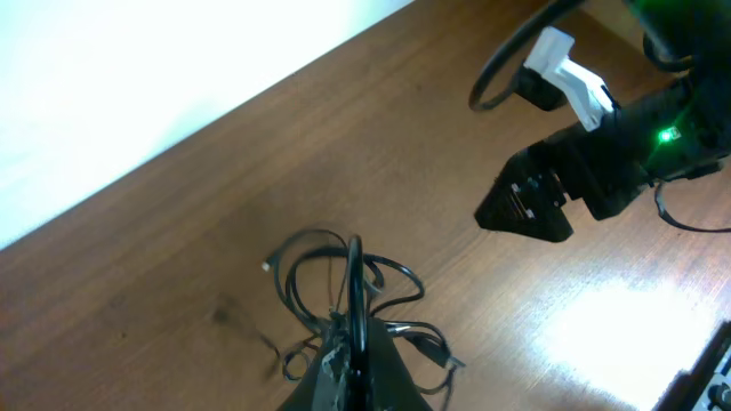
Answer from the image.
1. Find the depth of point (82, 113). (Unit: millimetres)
437 mm
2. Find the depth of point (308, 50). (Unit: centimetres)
63.8 cm
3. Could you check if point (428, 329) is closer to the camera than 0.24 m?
no
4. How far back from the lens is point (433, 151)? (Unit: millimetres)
612 mm
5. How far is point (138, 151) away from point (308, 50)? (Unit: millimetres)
316 mm
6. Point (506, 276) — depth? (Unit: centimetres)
53.7 cm
